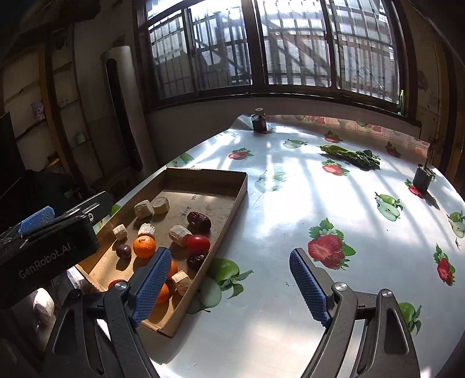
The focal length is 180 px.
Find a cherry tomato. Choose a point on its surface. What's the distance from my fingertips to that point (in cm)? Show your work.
Where the fingertips would meet: pixel (231, 249), depth ≈ 12.9 cm
Cherry tomato: pixel (197, 243), depth ≈ 23.0 cm
Ahead = object depth - fingertip depth = 23.0 - 12.9 = 10.1 cm
Right of the fingertips ≈ -4.4 cm
Down from the fingertips ≈ 2.0 cm
Straight-line distance = √(ahead² + right² + down²) = √(10.1² + (-4.4)² + 2.0²) = 11.2 cm
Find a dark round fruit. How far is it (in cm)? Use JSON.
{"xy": [194, 261], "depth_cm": 21.7}
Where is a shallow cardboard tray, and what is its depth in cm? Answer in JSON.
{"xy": [214, 193], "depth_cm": 35.8}
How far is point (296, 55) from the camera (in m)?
0.985
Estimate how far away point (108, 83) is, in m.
1.228
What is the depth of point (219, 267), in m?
0.226
